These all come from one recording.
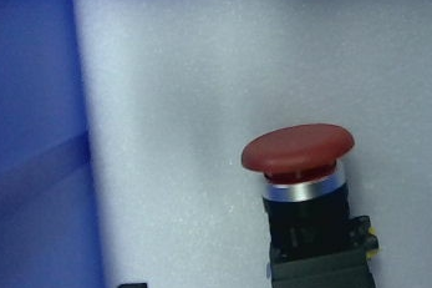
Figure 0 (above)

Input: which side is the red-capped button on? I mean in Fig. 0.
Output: Right.
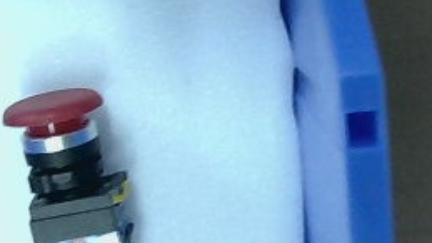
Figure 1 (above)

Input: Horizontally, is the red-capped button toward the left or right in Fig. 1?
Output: Left.
